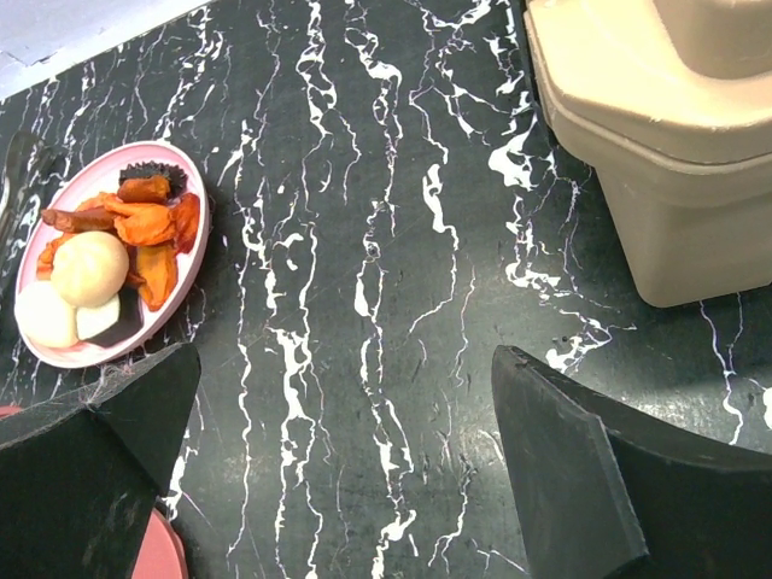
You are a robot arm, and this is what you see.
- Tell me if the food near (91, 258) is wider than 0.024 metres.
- yes
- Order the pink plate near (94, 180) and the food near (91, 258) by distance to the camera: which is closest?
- The food is closest.
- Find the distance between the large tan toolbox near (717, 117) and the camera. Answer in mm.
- Roughly 107 millimetres from the viewpoint.
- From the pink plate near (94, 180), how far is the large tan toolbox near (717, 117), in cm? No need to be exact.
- Somewhere around 49 centimetres.
